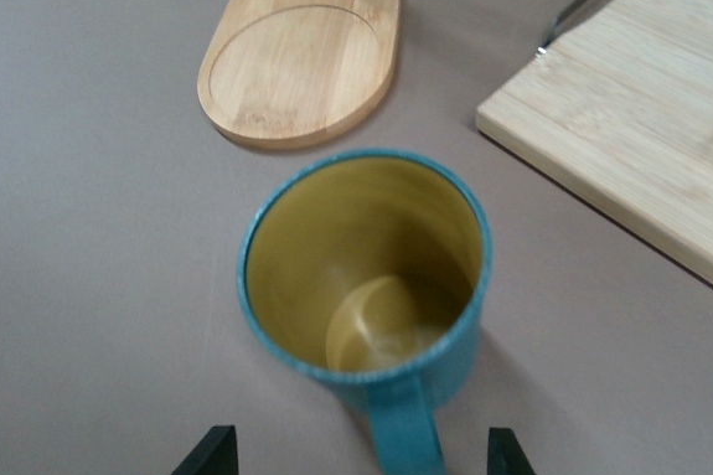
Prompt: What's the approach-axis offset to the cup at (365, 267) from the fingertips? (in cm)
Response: roughly 7 centimetres

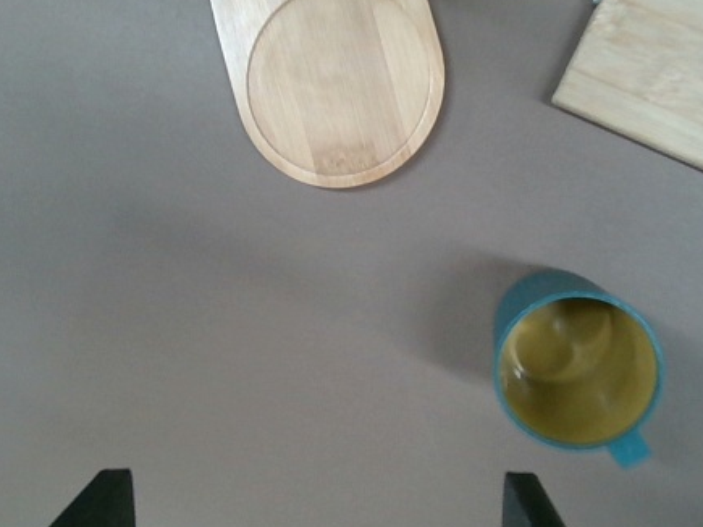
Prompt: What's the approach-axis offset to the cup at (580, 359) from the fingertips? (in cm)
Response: roughly 23 centimetres

